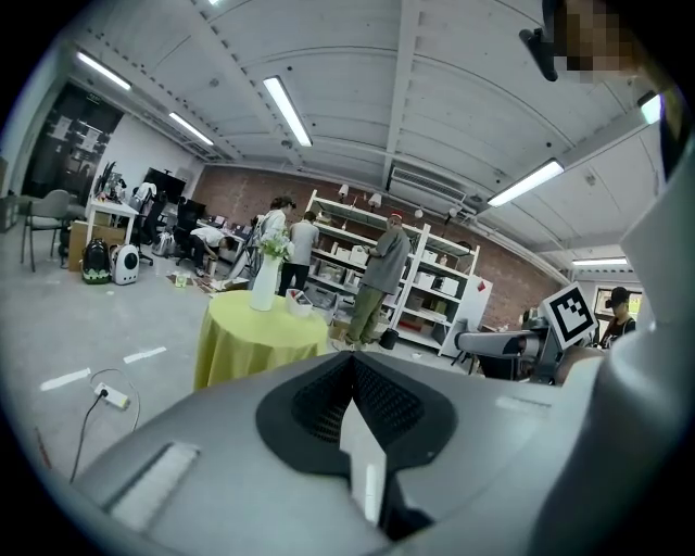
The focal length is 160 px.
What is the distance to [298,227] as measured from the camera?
2.12 m

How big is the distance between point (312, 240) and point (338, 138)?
5.831ft

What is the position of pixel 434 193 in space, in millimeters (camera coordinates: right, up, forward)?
(1445, 1373, 2411)

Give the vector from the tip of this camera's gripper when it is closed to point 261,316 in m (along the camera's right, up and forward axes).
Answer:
(-0.343, -0.105, 0.461)

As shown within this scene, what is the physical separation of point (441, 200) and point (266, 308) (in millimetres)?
3018

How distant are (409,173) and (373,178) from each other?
3.411 ft

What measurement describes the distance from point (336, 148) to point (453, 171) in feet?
6.54

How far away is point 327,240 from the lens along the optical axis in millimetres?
3012

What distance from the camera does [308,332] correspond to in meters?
0.58

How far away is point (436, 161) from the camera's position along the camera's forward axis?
1.99 meters

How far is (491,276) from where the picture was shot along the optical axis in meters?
2.89

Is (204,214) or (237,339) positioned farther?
(204,214)

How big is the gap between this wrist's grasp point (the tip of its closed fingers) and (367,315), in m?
1.63

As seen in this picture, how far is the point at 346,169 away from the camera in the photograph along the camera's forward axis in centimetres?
307.7

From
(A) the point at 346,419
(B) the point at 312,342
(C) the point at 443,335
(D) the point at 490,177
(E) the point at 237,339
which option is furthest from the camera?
(C) the point at 443,335

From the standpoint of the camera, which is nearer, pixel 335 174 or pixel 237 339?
pixel 237 339

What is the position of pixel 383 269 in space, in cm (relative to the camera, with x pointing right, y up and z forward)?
(35.8, 5.5, 166.1)

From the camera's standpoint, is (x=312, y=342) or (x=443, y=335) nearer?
(x=312, y=342)

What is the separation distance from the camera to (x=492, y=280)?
2.88m

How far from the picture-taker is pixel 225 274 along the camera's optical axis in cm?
271.6

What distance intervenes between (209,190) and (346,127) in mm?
4187

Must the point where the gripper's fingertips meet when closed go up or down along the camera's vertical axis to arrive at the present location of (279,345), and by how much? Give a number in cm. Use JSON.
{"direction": "down", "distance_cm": 15.7}

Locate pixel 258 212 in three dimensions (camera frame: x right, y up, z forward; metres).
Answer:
(-2.053, 1.435, 3.325)

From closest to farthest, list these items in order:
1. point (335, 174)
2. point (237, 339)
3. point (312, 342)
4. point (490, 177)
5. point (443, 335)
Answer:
point (237, 339) < point (312, 342) < point (490, 177) < point (443, 335) < point (335, 174)

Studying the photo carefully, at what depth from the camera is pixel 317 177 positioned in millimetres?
3135

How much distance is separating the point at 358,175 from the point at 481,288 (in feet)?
10.46

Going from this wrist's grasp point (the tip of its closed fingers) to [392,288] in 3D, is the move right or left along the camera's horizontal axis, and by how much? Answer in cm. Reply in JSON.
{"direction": "right", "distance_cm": 45.0}
